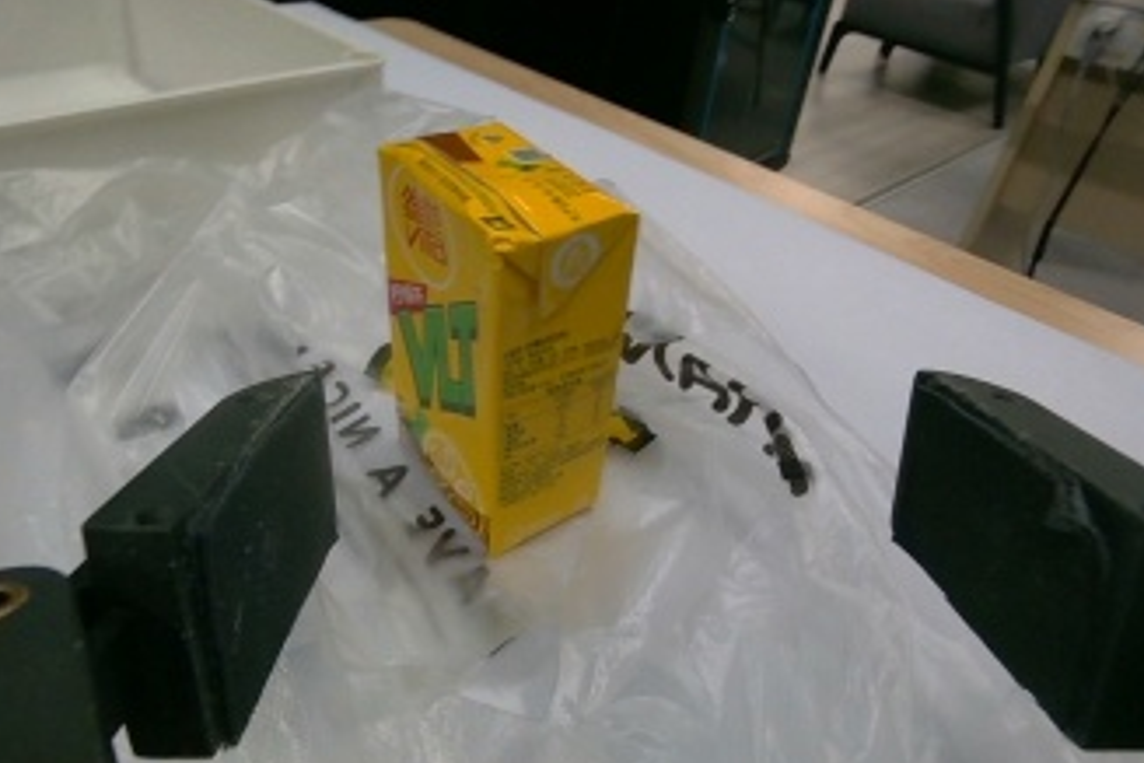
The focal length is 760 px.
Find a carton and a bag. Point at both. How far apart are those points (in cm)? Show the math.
Carton: at (509, 330), depth ≈ 18.1 cm
Bag: at (655, 670), depth ≈ 20.2 cm
Difference in the image plane ≈ 9.6 cm
Depth difference = 20.2 - 18.1 = 2.1 cm
Straight-line distance = √(difference in the image plane² + depth difference²) = √(9.6² + 2.1²) = 9.8 cm
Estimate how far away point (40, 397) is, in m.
0.245
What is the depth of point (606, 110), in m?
0.590
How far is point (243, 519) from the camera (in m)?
0.074
